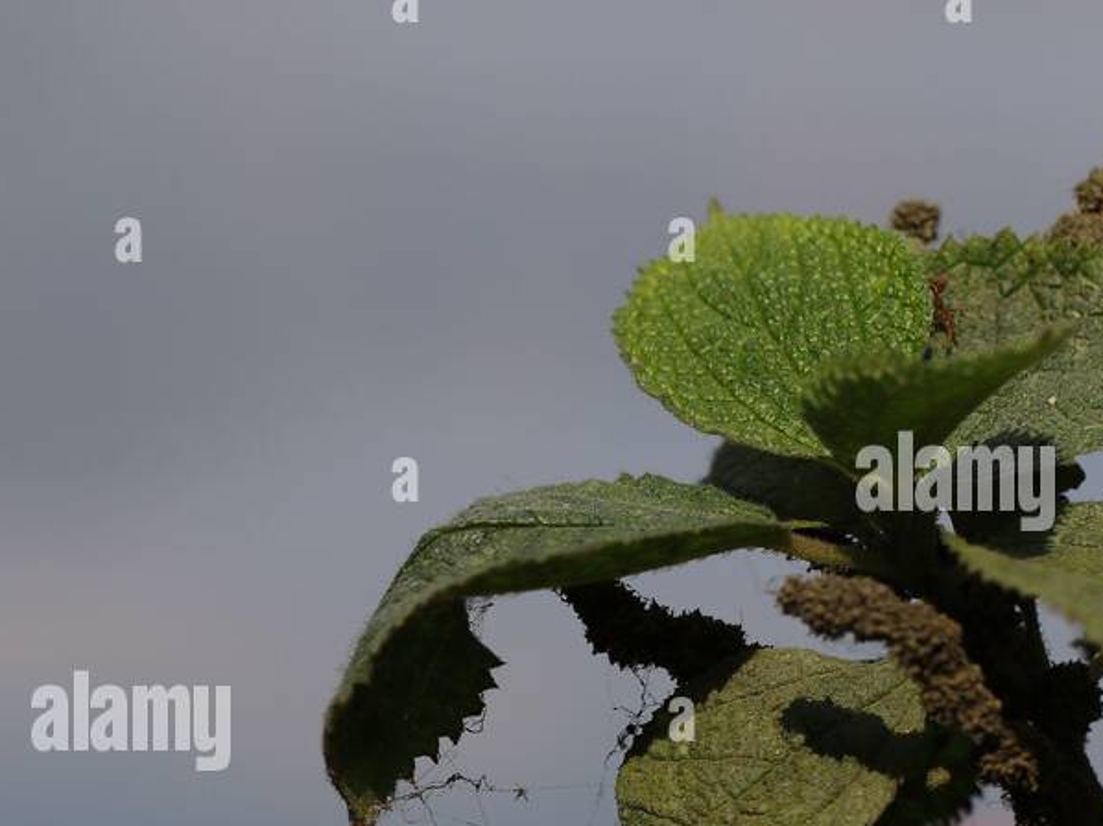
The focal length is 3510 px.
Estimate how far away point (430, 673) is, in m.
0.459
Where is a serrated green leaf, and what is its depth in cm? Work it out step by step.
Position in the image: (482, 563)
Opposite edges: (323, 740), (703, 485)
Size in pixels = sqrt((703 - 323)^2 + (740 - 485)^2) = 458 px
Actual size: about 5.8 cm
Distance = focal length * actual size / size in pixels = 3510 * 5.8 / 458 = 44.4 cm
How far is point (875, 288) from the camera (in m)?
0.458
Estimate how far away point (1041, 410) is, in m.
0.464
